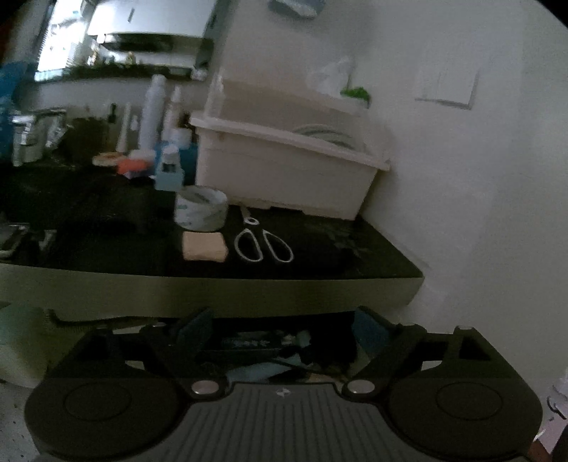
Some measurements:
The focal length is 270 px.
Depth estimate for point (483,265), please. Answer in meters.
0.343 m.
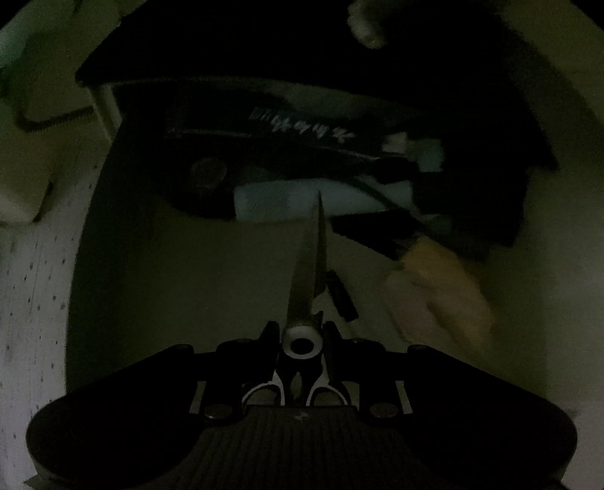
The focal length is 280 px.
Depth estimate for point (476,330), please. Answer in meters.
0.239 m.
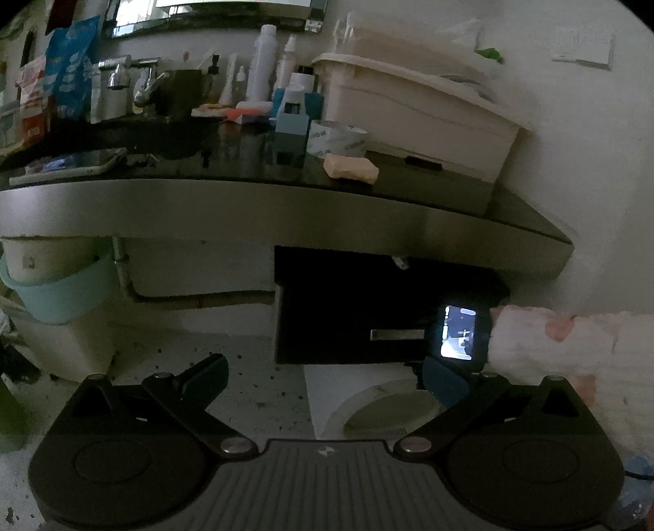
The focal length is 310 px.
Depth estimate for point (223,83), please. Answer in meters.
0.576 m.
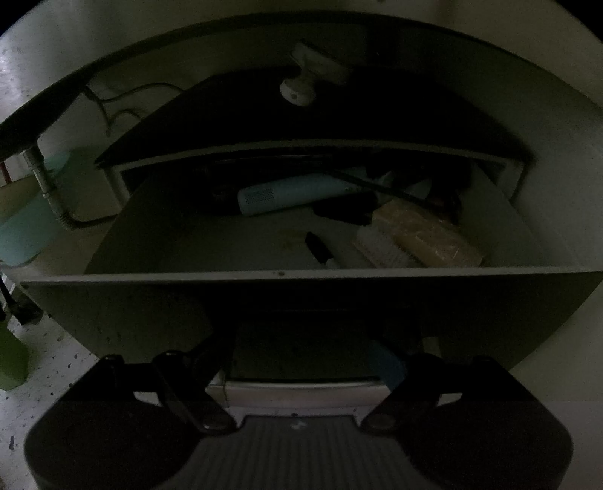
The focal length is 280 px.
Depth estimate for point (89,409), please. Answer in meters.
0.048 m.
